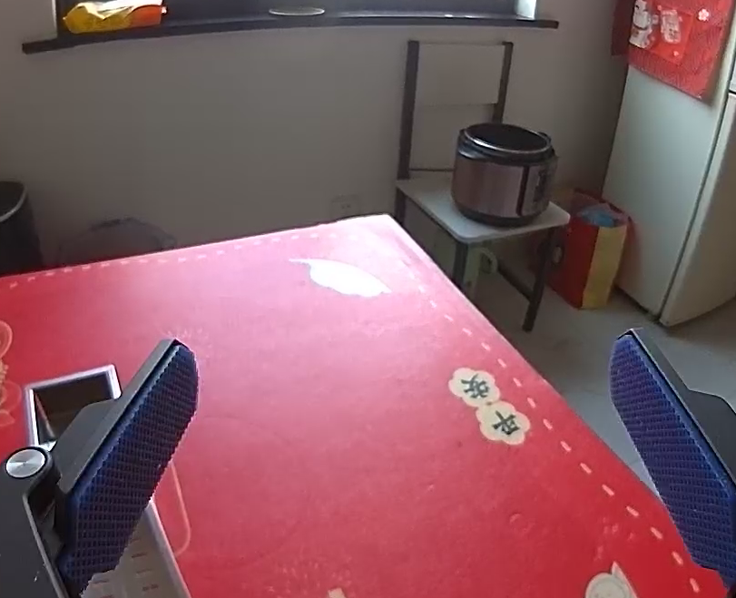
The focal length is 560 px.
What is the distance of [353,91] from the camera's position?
1.475 meters

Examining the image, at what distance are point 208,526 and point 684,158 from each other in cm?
166.8

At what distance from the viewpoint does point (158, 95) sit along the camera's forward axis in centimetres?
126.1

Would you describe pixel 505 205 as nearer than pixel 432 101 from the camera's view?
Yes

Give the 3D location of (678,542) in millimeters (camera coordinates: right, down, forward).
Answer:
(263, 227, 406)

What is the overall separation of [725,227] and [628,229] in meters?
0.358

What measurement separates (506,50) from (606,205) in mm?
663

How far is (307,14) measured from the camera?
1.283m

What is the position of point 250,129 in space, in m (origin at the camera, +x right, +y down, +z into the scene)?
(-0.317, -0.441, 1.416)

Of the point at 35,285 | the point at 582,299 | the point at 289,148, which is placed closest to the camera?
the point at 35,285

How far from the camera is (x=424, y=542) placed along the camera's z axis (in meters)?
0.427

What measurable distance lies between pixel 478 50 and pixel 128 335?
136.9 cm

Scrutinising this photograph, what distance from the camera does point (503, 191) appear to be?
1.384 meters

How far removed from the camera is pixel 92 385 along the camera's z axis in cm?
50.3

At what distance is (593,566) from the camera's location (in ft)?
1.306

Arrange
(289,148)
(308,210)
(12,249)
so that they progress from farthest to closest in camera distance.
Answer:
(308,210), (289,148), (12,249)

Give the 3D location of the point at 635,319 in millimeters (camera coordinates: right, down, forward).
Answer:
(939, 102, 1831)

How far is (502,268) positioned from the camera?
1942mm

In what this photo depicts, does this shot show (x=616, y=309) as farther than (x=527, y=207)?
Yes

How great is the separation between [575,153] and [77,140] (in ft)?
5.476

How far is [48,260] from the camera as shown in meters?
1.304

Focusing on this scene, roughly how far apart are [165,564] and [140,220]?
48.35 inches

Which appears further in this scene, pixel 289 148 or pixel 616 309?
pixel 616 309
